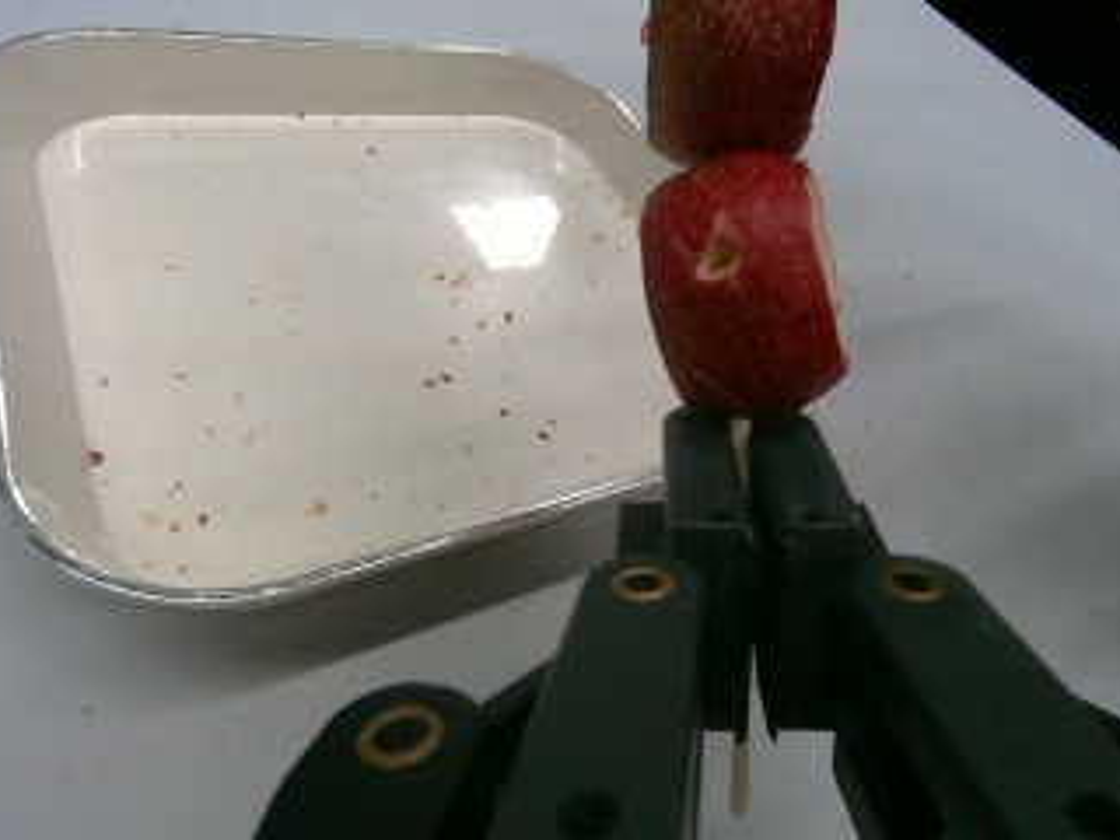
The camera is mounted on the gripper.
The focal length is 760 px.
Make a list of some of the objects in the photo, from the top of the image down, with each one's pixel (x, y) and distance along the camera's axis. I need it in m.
1. red strawberry: [722, 75]; 0.101 m
2. red strawberry: [736, 253]; 0.097 m

